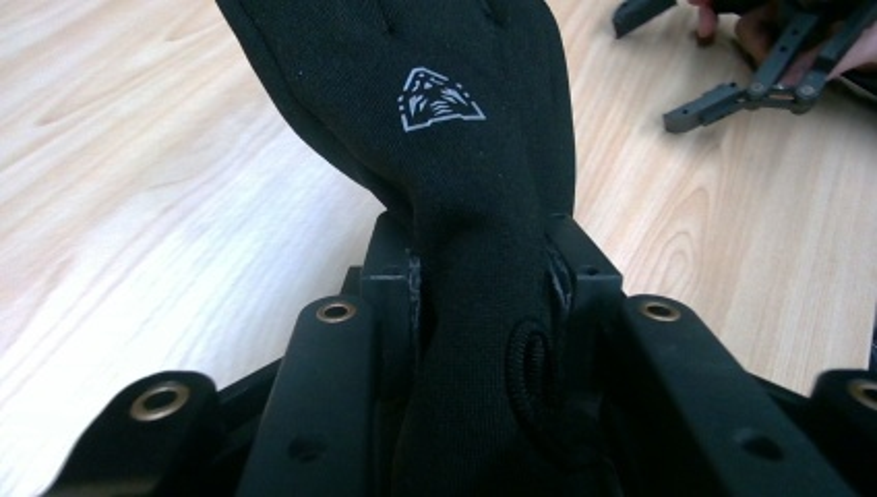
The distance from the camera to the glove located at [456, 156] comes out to 91 millimetres.
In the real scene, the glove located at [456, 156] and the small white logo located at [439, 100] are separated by 14 millimetres, point to point.
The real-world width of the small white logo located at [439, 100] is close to 15 millimetres.
